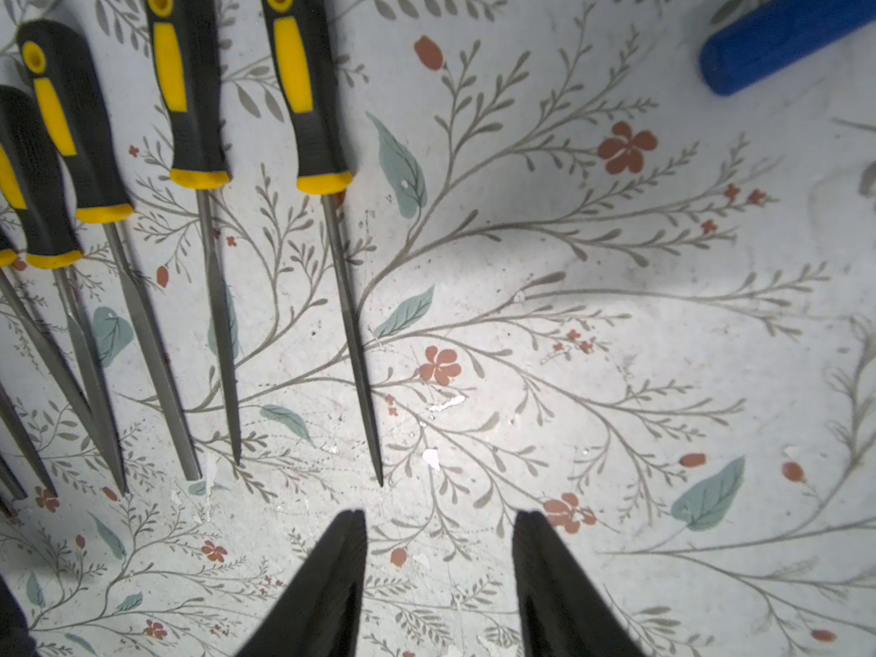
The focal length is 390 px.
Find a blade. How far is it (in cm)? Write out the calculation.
Pixel: (138, 302)
Endpoints: (112, 223), (194, 479)
Size in the image = sqrt((194 - 112)**2 + (479 - 223)**2) = 269 px
Physical size ~ 11.5 cm
Distance = focal length * physical size / size in the image = 390 * 11.5 / 269 = 16.7 cm
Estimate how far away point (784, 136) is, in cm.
10.8
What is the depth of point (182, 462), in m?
0.189
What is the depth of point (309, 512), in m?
0.185
